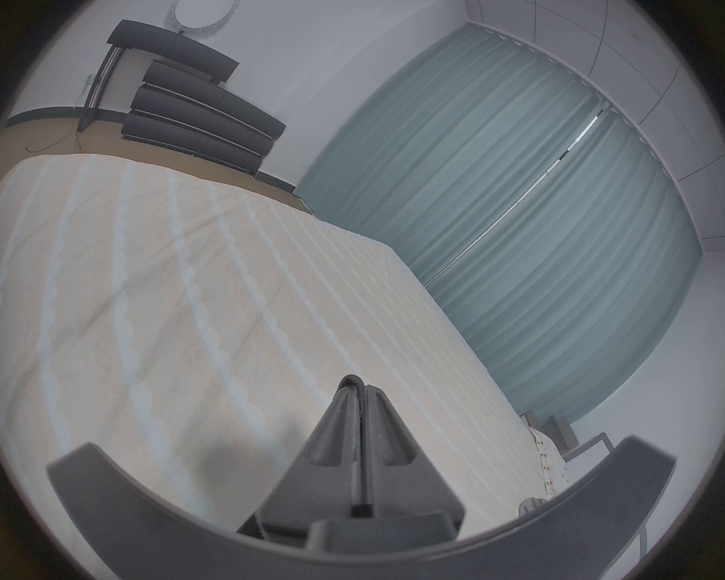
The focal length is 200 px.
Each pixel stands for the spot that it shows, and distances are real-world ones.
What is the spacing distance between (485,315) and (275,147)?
2171 mm

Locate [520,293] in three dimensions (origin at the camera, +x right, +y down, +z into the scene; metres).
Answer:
(1.039, 0.023, 1.061)

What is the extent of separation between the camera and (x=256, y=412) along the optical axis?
14.0cm

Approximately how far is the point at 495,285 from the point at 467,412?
39.63 inches

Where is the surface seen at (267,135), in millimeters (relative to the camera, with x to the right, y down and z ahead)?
(-790, -1300, 1277)

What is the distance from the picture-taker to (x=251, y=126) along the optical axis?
1137mm

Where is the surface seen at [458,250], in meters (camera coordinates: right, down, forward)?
(0.655, -0.266, 1.231)

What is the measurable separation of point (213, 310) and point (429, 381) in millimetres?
413

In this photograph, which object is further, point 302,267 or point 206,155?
point 206,155

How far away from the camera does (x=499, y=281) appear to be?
1123 millimetres

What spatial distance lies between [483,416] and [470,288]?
0.916m

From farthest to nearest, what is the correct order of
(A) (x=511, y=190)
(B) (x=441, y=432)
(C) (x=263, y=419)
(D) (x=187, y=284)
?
1. (A) (x=511, y=190)
2. (B) (x=441, y=432)
3. (D) (x=187, y=284)
4. (C) (x=263, y=419)

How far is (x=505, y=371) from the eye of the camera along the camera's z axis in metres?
1.123

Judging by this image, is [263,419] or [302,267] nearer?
[263,419]

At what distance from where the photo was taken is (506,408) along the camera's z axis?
0.748 metres

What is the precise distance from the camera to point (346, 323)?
1.075ft

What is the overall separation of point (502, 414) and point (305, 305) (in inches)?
35.61

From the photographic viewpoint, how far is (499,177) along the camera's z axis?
41.12 inches

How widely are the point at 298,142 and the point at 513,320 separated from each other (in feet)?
7.459

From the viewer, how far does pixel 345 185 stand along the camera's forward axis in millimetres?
1612

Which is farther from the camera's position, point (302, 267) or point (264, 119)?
point (264, 119)

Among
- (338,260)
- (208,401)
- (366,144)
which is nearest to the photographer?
(208,401)

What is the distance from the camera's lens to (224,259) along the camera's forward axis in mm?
222
